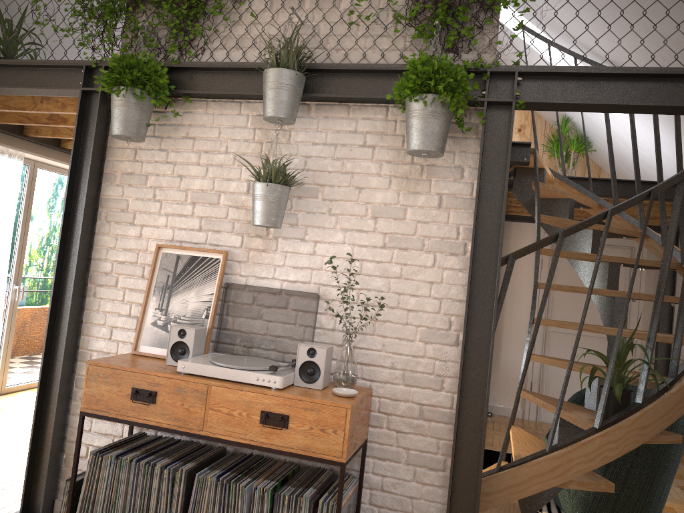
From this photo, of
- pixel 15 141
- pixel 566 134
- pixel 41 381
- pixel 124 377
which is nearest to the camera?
pixel 124 377

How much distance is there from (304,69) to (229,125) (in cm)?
55

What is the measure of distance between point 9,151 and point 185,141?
2.80 meters

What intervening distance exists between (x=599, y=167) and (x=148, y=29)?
5.69m

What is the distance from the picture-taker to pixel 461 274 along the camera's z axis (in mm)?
2783

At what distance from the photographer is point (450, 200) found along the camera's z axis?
283cm

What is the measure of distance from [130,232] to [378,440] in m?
1.72

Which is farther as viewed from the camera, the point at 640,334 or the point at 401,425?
the point at 640,334

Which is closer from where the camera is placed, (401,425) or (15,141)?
(401,425)

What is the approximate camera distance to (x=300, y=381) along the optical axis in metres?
2.65

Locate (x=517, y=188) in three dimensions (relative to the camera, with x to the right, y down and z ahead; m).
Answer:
(1.33, -0.32, 4.49)

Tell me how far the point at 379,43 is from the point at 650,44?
2179 millimetres

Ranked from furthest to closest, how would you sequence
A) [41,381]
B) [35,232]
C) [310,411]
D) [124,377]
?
[35,232] > [41,381] > [124,377] > [310,411]

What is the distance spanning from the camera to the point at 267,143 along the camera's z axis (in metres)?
3.10

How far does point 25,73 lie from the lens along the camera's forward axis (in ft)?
11.5

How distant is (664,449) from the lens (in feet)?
12.3

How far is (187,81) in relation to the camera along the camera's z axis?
10.5 ft

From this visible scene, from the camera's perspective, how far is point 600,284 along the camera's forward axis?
157 inches

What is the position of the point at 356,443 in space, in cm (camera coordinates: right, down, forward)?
(6, 91, 255)

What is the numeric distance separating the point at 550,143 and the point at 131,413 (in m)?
5.55

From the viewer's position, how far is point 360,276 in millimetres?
2908

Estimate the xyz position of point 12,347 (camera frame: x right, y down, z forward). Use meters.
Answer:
(-3.16, 1.11, 5.68)

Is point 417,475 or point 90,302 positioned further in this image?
point 90,302
